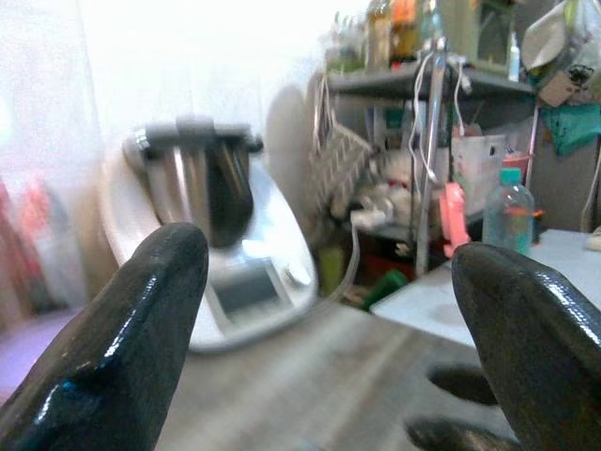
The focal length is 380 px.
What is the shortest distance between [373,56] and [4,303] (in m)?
0.88

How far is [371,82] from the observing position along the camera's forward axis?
0.90m

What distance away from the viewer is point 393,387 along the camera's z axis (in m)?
0.43

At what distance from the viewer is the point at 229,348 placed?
1.724ft

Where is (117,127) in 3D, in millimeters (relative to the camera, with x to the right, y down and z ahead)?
(-334, -172, 682)

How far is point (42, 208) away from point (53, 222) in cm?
2.6

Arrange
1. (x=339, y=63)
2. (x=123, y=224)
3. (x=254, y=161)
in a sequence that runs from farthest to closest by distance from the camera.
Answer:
(x=339, y=63), (x=254, y=161), (x=123, y=224)

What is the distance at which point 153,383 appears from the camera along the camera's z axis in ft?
0.22

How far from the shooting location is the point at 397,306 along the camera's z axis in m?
0.66

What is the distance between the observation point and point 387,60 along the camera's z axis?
0.93 m

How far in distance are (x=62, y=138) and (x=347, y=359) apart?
563mm

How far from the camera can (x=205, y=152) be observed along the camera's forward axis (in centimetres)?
55.8

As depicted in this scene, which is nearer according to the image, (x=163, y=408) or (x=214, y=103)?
(x=163, y=408)

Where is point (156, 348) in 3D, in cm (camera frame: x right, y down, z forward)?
(-2.7, 2.2, 6.8)

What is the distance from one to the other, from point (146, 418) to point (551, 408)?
0.07m

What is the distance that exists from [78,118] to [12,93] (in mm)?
90

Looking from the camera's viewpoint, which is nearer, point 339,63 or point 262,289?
point 262,289

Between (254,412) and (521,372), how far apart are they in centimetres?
38.1

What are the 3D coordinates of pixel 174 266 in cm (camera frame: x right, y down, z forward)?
(-2.7, 0.9, 7.8)

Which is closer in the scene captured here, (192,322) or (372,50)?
(192,322)

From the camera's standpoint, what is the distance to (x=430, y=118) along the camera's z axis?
757 millimetres

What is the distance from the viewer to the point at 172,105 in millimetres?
753

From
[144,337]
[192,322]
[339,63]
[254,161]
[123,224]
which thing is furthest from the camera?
[339,63]
